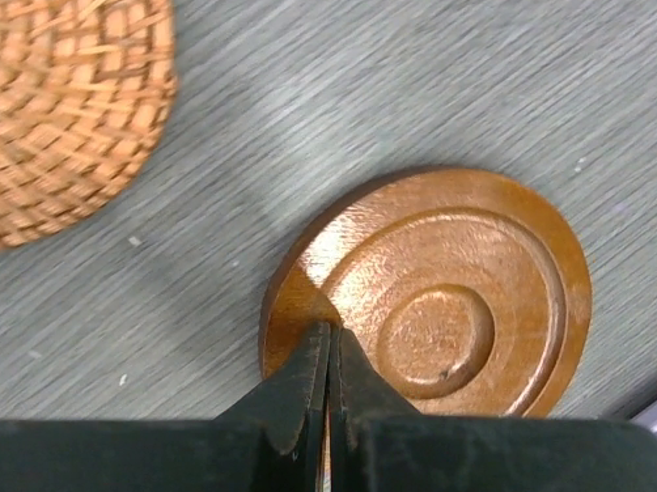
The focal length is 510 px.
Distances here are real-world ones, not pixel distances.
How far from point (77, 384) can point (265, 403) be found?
3.47 inches

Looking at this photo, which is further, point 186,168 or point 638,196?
point 638,196

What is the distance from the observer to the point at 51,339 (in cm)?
14.1

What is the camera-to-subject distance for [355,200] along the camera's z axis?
143 millimetres

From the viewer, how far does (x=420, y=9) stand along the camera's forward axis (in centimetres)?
14.0

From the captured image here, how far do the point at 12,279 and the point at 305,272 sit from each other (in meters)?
0.077

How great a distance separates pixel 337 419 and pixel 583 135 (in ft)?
0.427

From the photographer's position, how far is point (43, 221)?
12.8 cm

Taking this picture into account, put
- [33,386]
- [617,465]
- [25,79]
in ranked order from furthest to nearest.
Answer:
[33,386], [25,79], [617,465]

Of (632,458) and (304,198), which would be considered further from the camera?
(304,198)

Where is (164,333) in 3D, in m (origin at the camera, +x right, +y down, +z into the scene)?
(-0.048, 0.025, 0.148)

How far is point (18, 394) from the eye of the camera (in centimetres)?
14.3

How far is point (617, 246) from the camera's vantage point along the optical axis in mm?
178

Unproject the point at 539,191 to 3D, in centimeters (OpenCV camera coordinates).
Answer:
(6.8, -1.7, 16.4)

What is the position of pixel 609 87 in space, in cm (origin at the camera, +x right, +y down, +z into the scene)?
(8.7, -4.9, 16.0)

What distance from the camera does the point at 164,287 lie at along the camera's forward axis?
145 millimetres

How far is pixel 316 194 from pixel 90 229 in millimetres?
61

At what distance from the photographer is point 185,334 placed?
150 millimetres

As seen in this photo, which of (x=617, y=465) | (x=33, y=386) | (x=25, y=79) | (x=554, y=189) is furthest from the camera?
(x=554, y=189)

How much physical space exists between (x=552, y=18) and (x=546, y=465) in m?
0.150

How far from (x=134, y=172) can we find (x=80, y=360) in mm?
58

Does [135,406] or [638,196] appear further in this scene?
[638,196]

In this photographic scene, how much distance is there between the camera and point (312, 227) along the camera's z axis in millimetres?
147
